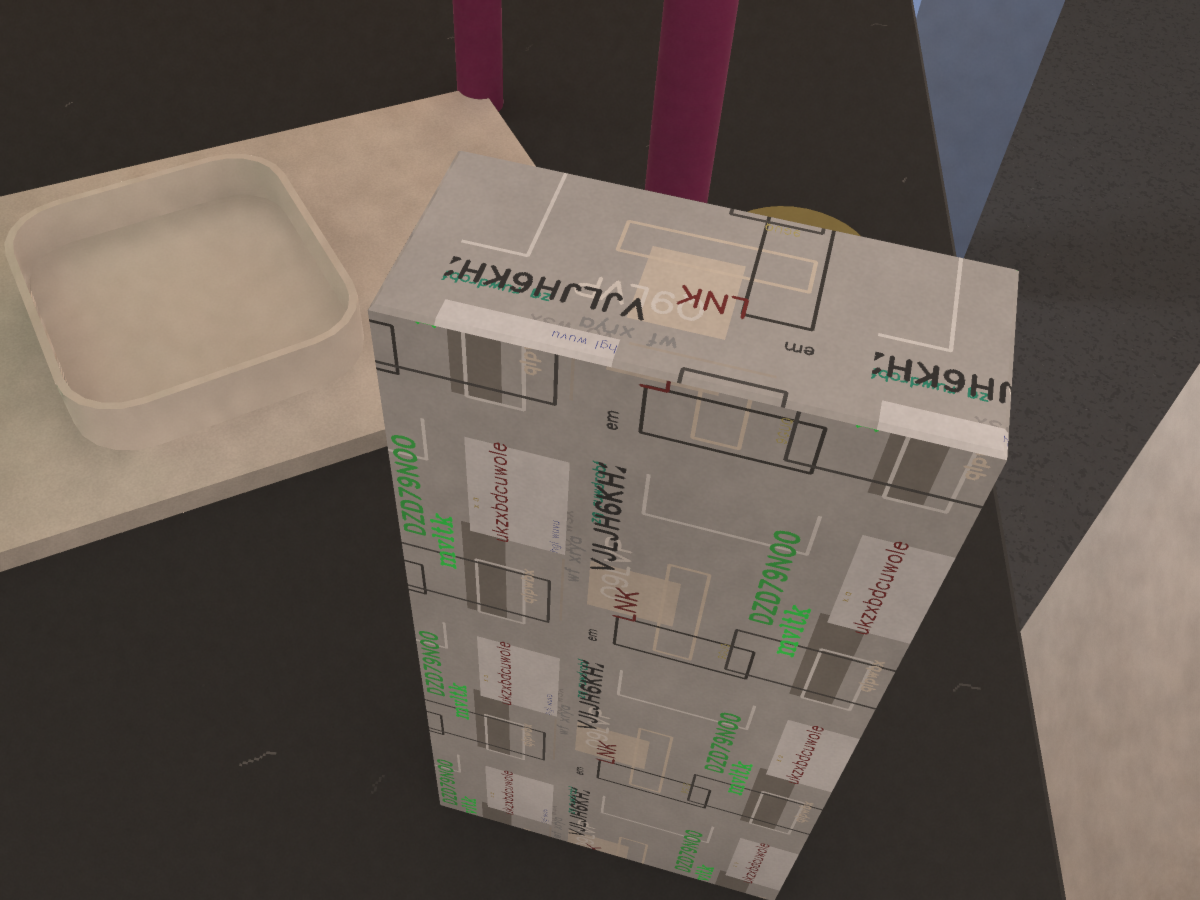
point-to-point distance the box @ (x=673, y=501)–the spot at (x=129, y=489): 242 millimetres
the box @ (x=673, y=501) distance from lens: 185 millimetres
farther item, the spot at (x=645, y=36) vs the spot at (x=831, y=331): The spot at (x=645, y=36)
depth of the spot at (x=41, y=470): 369 millimetres
